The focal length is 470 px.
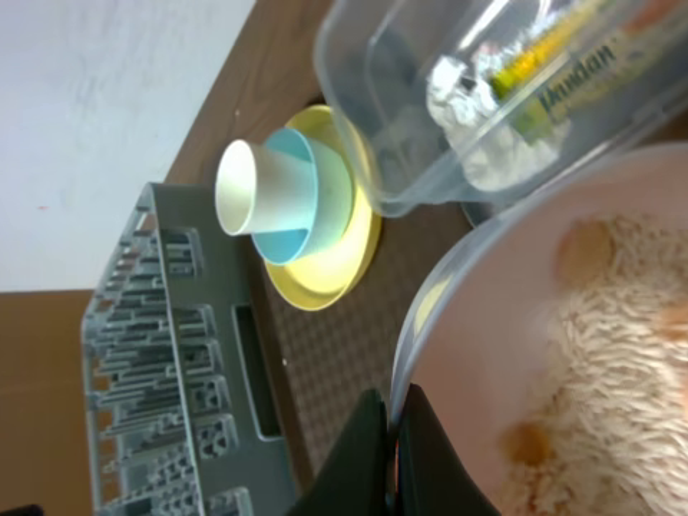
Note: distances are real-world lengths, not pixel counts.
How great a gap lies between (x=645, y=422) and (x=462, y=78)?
8.85 inches

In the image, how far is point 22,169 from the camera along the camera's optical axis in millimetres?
729

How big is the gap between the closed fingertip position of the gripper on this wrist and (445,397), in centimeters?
2.4

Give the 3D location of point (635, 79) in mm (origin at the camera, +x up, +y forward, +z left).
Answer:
(87, 212, -141)

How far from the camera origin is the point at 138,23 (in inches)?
22.00

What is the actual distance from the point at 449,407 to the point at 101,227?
0.94 m

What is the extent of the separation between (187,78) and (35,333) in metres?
0.72

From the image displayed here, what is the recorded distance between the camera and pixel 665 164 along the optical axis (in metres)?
0.10

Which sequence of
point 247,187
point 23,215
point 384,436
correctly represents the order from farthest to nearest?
point 23,215, point 247,187, point 384,436

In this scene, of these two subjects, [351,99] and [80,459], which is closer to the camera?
[351,99]

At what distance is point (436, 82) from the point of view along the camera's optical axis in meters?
0.29

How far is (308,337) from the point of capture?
464 millimetres

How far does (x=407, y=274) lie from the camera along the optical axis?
1.164 ft

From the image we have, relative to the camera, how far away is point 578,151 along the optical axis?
24.1 centimetres

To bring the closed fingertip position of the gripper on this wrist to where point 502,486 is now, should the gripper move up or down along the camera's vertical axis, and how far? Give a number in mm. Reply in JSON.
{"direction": "down", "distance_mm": 22}

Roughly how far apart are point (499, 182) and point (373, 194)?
8.2 cm

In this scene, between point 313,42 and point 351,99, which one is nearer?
point 351,99

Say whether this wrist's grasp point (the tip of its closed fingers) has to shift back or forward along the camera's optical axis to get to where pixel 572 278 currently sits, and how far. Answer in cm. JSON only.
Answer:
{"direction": "forward", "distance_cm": 1.9}

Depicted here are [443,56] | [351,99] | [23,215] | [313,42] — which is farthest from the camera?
[23,215]

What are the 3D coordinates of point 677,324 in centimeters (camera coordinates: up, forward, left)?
(-1.7, 10.8, -8.3)

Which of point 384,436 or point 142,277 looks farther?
point 142,277

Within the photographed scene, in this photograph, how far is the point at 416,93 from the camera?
309 millimetres

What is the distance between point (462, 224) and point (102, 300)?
2.291 feet

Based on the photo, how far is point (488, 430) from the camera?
0.374 ft

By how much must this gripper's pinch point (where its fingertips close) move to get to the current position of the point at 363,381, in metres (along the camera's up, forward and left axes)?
(-0.071, 0.302, -0.009)

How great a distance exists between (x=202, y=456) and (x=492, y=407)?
402mm

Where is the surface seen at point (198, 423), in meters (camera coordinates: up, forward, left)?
(-0.159, 0.460, 0.139)
